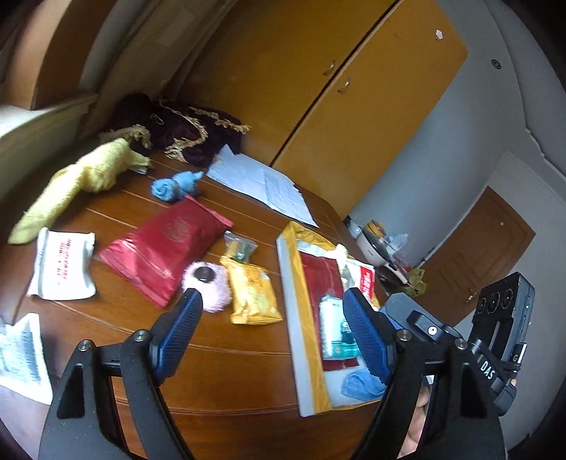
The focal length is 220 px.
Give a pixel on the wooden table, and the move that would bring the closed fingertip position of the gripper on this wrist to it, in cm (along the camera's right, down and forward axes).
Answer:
(226,361), offset (-4.2, 8.5, 4.4)

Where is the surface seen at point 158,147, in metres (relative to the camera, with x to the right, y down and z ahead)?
(-0.236, -0.176, 0.385)

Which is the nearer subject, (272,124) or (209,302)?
(209,302)

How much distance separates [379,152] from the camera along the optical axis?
748 mm

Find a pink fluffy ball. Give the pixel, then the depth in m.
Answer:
(209, 283), 0.202 m

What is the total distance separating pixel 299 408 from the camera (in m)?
0.167

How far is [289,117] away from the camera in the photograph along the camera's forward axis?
635 millimetres

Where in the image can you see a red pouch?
[166, 248]

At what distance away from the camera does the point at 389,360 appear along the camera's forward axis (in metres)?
0.060

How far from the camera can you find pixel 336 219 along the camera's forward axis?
73.2 cm

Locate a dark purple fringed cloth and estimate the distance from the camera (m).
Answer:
(184, 131), 0.399 m

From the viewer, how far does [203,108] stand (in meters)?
0.509

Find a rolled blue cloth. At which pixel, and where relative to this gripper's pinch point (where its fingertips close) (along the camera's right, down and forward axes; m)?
(177, 186), offset (-0.137, -0.102, 0.161)

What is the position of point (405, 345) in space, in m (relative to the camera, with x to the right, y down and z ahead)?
(0.050, 0.043, 0.063)

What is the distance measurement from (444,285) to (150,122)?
3.062m

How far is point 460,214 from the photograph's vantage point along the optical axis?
77.64 inches

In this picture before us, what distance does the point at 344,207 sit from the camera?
0.910 metres

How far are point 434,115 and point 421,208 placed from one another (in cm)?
90.9

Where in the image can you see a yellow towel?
[71, 184]

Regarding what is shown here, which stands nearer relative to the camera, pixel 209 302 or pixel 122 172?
pixel 209 302

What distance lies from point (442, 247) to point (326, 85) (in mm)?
2706

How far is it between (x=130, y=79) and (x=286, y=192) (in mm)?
494
